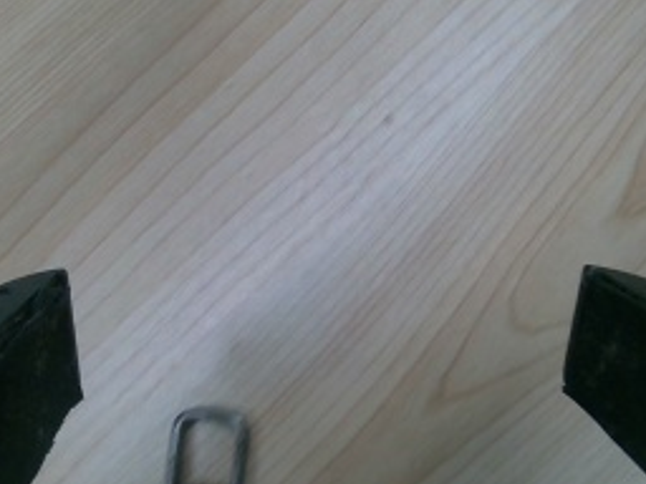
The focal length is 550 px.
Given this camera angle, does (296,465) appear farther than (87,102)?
No

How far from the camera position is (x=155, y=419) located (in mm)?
151

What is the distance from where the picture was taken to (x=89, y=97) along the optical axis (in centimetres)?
16.9

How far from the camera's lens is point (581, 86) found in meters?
0.165

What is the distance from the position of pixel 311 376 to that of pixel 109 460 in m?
0.063

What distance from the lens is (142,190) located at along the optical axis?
163mm

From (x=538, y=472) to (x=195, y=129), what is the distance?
0.135 metres

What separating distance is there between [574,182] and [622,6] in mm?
55

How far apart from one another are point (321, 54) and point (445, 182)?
2.14 inches

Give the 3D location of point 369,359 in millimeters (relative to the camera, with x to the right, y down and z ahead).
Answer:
(12, 32, 152)

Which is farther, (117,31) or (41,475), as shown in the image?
(117,31)

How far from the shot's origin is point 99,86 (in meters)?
0.170

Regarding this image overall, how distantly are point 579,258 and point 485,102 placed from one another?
0.051 metres

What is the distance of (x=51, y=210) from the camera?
16.3 centimetres

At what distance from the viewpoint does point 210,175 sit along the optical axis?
16.4 centimetres

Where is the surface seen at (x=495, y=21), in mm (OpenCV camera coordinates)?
(50, -65, 170)

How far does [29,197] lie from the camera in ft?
0.538

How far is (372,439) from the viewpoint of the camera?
148 millimetres

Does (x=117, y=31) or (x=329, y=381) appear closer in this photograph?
(x=329, y=381)

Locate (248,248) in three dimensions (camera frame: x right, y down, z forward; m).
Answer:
(-0.022, 0.002, 0.159)

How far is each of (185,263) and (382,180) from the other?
0.204ft
